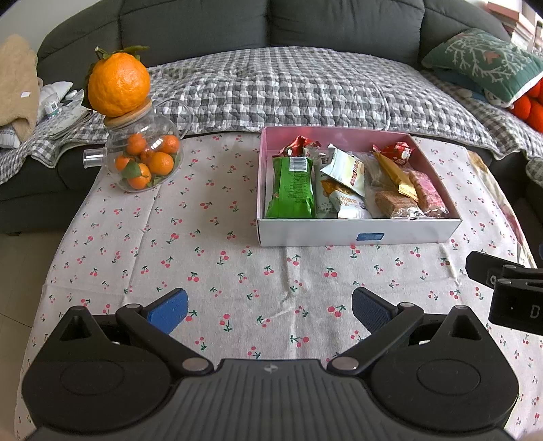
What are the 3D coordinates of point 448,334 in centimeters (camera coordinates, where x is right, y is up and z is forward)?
(5.8, -3.7, 6.2)

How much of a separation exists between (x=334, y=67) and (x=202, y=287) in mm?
591

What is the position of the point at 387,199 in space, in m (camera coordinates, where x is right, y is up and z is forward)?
(0.130, 0.024, 0.263)

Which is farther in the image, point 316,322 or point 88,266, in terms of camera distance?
point 88,266

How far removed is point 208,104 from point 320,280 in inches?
14.49

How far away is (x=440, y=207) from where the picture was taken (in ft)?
0.871

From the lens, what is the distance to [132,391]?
0.043 m

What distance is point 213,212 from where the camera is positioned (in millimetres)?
333

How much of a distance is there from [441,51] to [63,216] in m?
1.352

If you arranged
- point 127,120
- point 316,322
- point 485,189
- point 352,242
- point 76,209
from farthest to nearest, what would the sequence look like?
point 76,209 → point 485,189 → point 127,120 → point 352,242 → point 316,322

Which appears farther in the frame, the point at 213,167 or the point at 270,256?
the point at 213,167

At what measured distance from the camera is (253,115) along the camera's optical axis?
0.421 m

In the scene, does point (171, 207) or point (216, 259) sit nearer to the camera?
point (216, 259)

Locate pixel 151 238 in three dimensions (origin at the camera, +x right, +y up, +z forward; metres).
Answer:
(-0.159, -0.022, 0.311)

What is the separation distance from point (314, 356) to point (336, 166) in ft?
0.708

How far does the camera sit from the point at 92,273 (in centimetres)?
27.5

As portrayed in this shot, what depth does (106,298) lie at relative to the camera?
253 millimetres

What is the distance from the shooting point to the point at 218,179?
37.6 centimetres

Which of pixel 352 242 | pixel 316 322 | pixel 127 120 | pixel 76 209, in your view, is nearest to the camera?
pixel 316 322

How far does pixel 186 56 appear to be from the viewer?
2.398ft

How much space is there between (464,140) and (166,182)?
0.595 m

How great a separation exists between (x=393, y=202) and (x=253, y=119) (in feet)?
0.924

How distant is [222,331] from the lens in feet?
0.752
